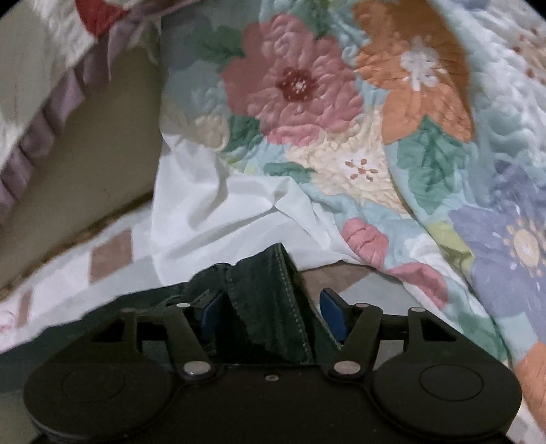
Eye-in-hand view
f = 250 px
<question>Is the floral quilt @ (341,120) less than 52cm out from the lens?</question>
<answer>Yes</answer>
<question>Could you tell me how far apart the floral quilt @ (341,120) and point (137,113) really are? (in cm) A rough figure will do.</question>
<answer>Around 24cm</answer>
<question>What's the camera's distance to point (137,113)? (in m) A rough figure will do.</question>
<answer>Around 0.24m</answer>
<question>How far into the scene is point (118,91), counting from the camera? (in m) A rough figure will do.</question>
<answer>Around 0.21m</answer>
